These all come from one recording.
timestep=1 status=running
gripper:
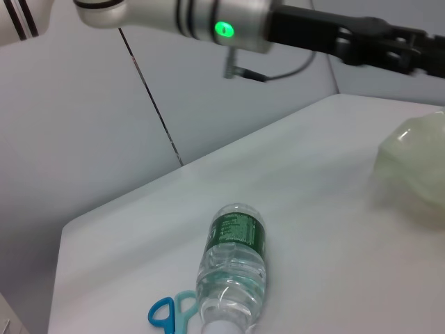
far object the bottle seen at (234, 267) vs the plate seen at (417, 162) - the plate
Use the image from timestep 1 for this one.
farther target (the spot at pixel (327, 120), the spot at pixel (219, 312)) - the spot at pixel (327, 120)
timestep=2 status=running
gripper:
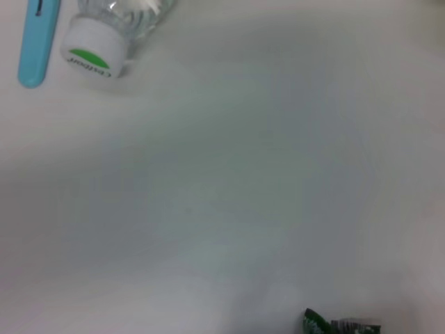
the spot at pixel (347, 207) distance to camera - 225 millimetres
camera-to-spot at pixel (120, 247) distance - 218 millimetres
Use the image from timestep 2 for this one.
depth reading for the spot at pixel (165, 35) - 269 millimetres
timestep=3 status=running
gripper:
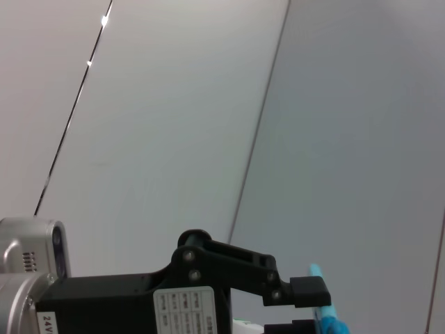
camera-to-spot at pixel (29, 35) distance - 687 millimetres
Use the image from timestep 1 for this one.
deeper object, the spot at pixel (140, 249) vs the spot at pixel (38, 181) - the spot at pixel (38, 181)
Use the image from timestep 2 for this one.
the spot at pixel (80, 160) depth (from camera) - 237 millimetres
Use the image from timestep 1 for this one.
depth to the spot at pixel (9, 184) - 741 millimetres
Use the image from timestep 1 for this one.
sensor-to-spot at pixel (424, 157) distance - 452 millimetres
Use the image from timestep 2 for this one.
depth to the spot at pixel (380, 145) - 239 millimetres
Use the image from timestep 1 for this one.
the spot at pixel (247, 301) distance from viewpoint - 337 millimetres
